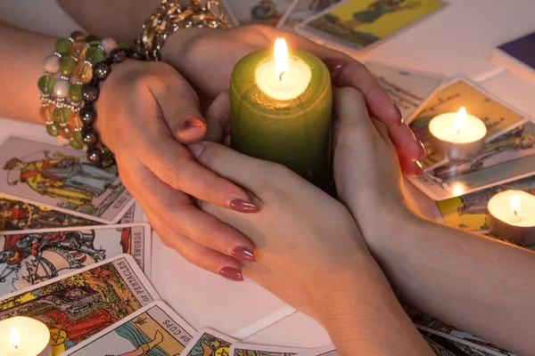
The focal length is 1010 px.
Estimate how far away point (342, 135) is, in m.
0.634
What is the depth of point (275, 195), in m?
0.595
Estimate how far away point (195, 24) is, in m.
0.764
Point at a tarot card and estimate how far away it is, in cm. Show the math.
Pixel: (483, 166)
Edges: (423, 191), (534, 146)
Apparent span = sqrt((534 - 423)**2 + (191 - 146)**2) = 120 px
Real span ~ 8.5 cm
Distance from the camera = focal length * real span / apparent span = 1010 * 8.5 / 120 = 71.5 cm
